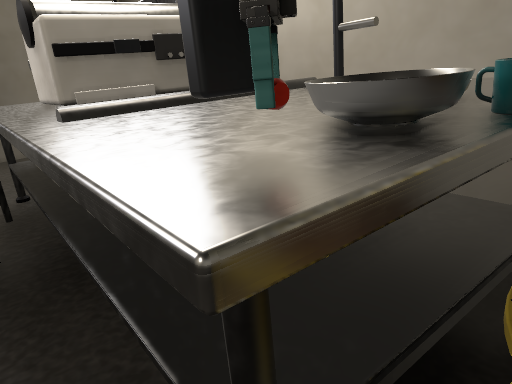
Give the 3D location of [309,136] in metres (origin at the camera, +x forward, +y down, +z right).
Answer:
(0.686, -0.102, 0.098)

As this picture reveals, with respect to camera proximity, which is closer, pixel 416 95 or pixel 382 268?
pixel 416 95

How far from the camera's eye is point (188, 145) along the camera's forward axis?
0.71 metres

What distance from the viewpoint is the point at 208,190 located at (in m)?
0.43

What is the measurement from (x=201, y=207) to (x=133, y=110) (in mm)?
1268

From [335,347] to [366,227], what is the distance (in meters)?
0.58

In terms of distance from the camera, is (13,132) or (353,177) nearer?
(353,177)

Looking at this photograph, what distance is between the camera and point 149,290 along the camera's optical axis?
1.19m

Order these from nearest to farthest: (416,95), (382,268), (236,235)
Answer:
(236,235) < (416,95) < (382,268)

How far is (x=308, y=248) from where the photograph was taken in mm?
347

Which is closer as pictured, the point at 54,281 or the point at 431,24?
the point at 54,281

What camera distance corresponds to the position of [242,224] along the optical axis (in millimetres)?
326

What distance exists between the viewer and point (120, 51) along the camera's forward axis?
8.326 feet

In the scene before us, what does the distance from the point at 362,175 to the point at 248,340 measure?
263mm

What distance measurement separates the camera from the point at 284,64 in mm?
3532

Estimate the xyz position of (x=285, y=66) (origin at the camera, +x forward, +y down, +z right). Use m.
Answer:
(3.528, -1.185, 0.278)

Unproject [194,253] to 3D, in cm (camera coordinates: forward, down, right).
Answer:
(28.8, 4.7, -4.7)

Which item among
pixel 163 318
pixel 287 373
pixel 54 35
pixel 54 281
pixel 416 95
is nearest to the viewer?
pixel 416 95

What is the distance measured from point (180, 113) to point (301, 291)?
722 millimetres

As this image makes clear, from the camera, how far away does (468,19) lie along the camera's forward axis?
7.292ft

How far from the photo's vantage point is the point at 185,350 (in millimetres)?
914

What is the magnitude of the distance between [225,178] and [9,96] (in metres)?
6.35

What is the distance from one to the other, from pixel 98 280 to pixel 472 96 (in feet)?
4.23
